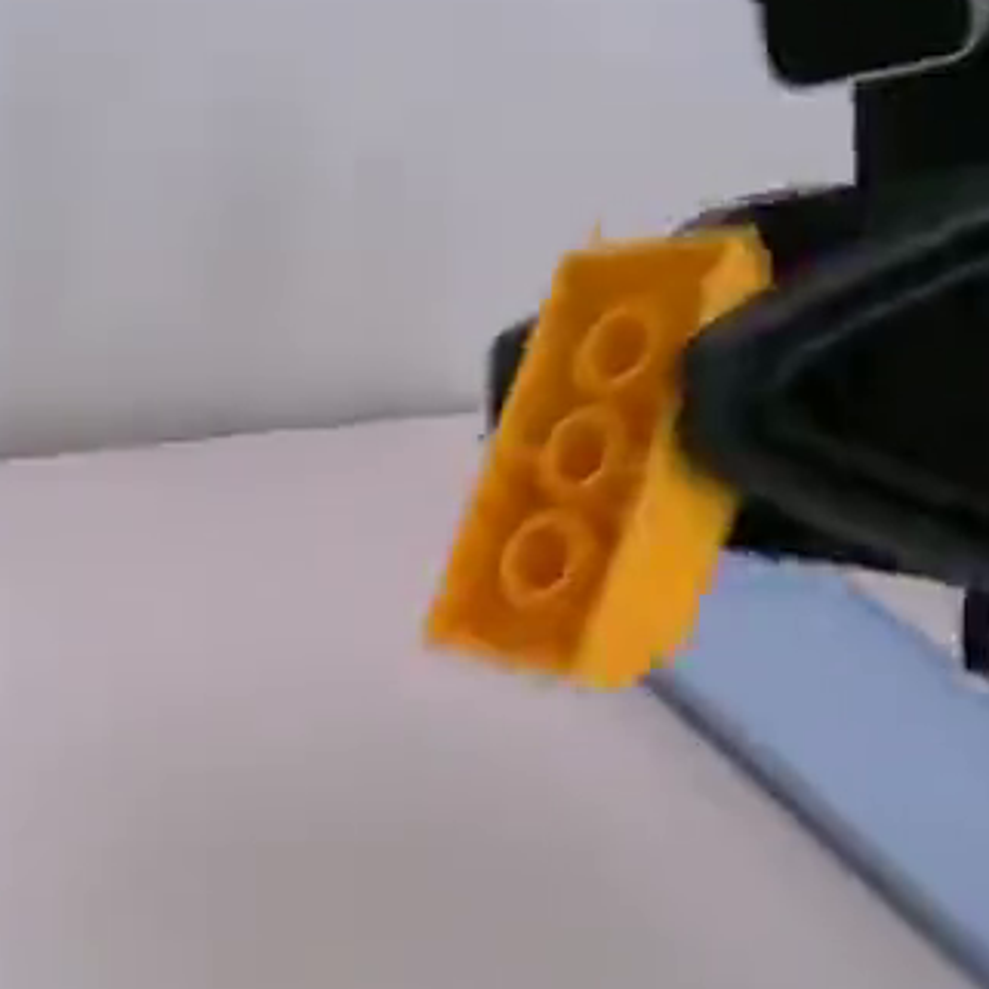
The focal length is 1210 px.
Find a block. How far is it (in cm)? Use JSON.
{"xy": [577, 476], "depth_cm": 16.5}
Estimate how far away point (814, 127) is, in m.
0.825
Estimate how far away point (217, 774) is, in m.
0.395
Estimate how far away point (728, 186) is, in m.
0.797
